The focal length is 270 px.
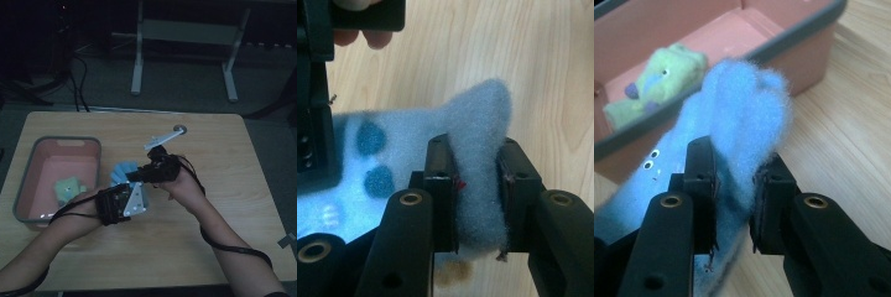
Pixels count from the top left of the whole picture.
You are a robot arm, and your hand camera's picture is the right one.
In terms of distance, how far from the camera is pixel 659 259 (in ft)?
0.164

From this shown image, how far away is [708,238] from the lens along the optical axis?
77 millimetres

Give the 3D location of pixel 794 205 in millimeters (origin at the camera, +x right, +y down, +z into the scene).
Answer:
(13, 15, 73)

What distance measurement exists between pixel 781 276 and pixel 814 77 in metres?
0.181

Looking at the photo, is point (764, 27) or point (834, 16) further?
point (764, 27)

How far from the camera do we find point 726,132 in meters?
0.091

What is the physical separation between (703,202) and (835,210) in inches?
1.34

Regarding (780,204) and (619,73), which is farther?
(619,73)

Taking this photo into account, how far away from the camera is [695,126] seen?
3.95 inches

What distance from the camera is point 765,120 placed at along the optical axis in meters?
0.085

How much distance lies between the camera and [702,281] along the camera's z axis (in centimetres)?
8.5

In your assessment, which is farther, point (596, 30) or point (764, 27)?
point (764, 27)

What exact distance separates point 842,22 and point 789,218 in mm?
309

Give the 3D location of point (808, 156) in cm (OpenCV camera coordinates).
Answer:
(5.6, 0.7, 24.6)

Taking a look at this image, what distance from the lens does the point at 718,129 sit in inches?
3.65

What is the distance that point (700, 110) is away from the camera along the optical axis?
10.2 cm

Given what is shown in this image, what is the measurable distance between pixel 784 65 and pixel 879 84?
0.338 feet
